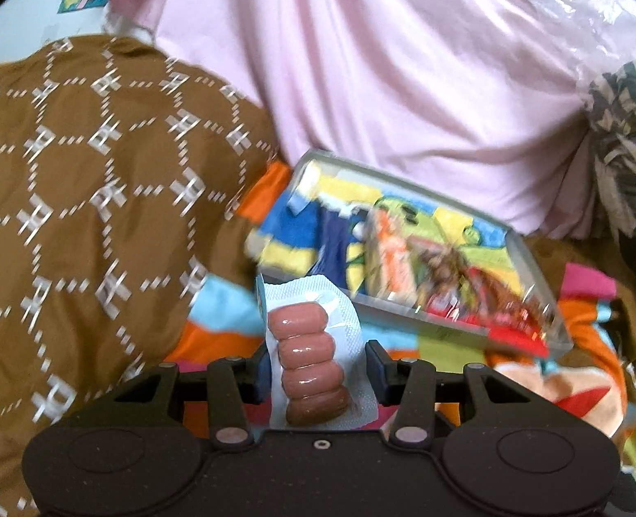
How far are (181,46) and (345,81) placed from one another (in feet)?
0.814

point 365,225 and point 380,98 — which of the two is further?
point 380,98

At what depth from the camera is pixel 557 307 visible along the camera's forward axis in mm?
298

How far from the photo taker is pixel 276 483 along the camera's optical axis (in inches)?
1.75

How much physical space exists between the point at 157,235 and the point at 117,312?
0.221 feet

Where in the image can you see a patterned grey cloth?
(618,122)

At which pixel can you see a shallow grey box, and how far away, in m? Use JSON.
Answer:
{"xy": [527, 265], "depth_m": 0.380}

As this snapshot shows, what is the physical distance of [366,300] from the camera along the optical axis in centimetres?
23.4

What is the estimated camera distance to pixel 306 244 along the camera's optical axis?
310 millimetres

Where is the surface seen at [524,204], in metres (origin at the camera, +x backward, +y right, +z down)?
(-0.447, 0.363, -0.100)

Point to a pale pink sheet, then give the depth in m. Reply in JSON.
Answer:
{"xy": [401, 94], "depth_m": 0.391}

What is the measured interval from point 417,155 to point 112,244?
1.319ft

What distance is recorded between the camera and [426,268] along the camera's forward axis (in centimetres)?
29.5

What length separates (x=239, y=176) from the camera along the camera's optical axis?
30.0 centimetres

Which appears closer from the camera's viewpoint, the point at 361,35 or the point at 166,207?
the point at 166,207

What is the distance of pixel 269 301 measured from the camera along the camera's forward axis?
158 mm

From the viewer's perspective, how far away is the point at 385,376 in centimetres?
10.3

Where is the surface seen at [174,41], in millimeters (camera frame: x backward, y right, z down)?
(-326, -208, -317)

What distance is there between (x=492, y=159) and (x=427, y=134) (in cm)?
12.8

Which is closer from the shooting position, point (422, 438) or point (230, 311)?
point (422, 438)
